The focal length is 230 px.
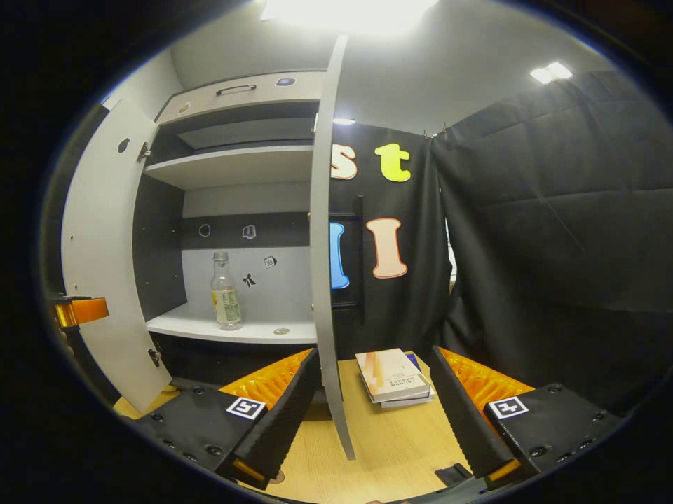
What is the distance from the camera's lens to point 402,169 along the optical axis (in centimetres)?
111.3

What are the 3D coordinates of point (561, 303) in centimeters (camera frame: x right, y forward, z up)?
(70.9, 42.1, -18.9)

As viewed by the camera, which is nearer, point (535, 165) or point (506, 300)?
point (535, 165)

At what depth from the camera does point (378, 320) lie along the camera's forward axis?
0.997m

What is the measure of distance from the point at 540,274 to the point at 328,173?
78.1 centimetres

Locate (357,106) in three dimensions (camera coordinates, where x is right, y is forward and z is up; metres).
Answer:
(0.079, 1.120, 1.043)

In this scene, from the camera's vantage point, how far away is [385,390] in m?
0.508

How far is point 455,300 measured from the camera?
99.9 centimetres

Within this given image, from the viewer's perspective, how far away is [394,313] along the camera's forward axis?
1020 mm

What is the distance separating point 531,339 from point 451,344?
0.474 meters

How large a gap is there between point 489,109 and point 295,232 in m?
1.062

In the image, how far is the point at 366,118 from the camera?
44.18 inches

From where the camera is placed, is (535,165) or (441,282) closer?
(535,165)

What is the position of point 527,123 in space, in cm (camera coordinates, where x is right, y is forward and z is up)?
(69.4, 47.6, 58.8)

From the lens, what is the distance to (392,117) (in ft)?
3.774

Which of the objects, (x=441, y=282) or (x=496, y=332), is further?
(x=441, y=282)

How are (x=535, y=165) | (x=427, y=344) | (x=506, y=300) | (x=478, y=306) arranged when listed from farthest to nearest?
(x=427, y=344)
(x=478, y=306)
(x=506, y=300)
(x=535, y=165)

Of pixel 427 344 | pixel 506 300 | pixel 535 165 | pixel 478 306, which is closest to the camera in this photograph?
pixel 535 165

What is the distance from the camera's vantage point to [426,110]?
1.167 m

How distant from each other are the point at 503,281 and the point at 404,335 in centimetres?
58.2

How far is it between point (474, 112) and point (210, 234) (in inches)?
52.12

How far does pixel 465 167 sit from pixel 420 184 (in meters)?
0.289

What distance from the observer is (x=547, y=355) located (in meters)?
0.422
